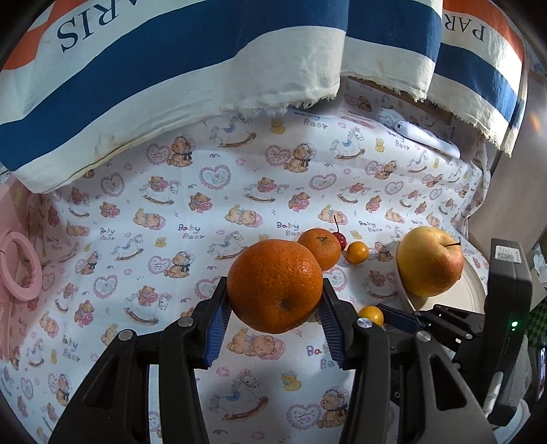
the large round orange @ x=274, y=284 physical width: 1.8in
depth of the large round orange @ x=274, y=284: 3.6in
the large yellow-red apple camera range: 6.7in
